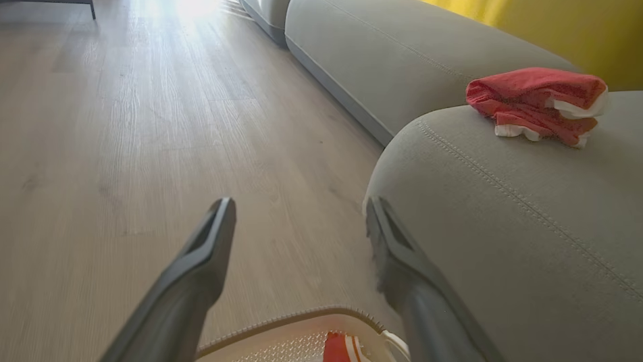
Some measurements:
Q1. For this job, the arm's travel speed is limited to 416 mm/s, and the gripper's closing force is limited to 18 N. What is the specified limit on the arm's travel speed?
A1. The arm's travel speed is limited to 416 mm/s.

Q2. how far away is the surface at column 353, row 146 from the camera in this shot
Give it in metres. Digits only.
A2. 1.092

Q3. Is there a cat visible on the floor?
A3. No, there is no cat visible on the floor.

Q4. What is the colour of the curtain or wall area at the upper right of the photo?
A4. Yellow

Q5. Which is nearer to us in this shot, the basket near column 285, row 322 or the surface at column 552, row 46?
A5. basket near column 285, row 322

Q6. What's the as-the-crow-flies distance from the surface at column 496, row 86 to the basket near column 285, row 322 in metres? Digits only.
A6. 0.448

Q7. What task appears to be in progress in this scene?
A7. Collecting laundry into a basket

